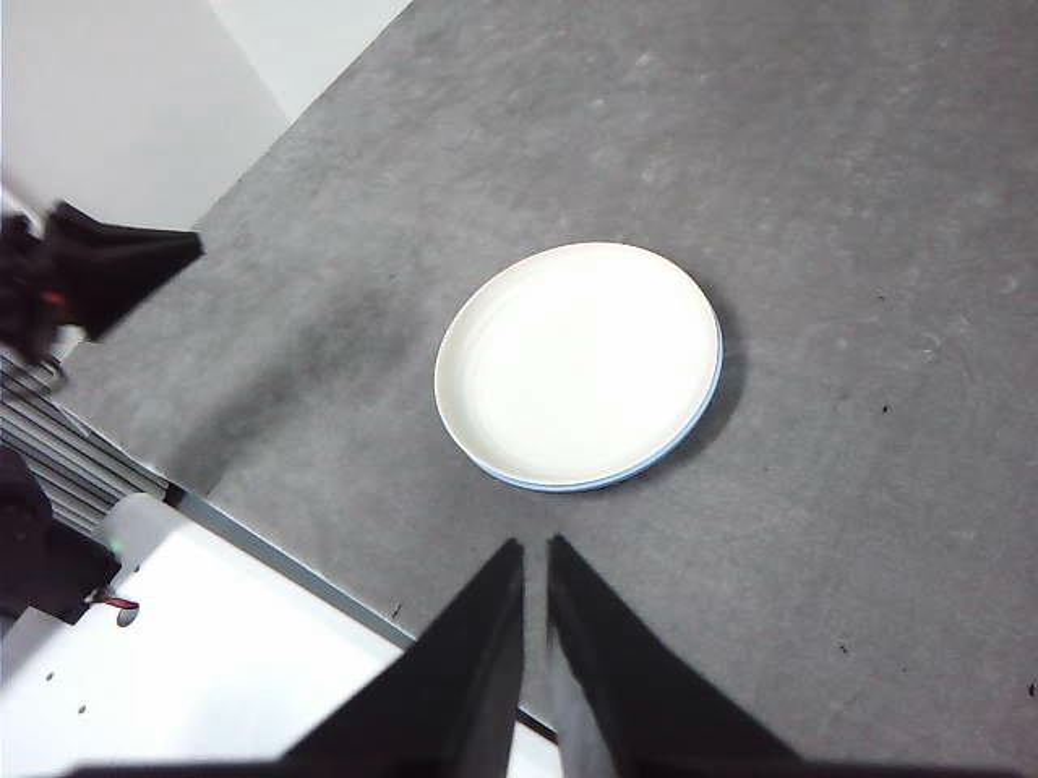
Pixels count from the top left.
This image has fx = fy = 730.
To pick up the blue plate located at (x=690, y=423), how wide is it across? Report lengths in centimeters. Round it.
It's about 20 centimeters across.

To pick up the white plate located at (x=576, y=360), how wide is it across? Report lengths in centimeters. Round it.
It's about 20 centimeters across.

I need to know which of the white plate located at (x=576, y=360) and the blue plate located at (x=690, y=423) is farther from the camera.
The white plate is further away.

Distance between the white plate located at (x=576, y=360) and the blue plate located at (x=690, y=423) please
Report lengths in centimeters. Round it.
Best guess: 11 centimeters.

